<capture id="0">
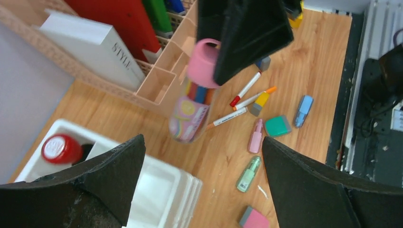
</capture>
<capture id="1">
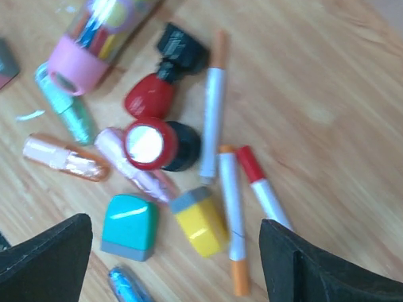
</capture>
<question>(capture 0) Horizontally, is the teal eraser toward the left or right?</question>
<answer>right</answer>
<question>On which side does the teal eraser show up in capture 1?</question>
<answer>left</answer>
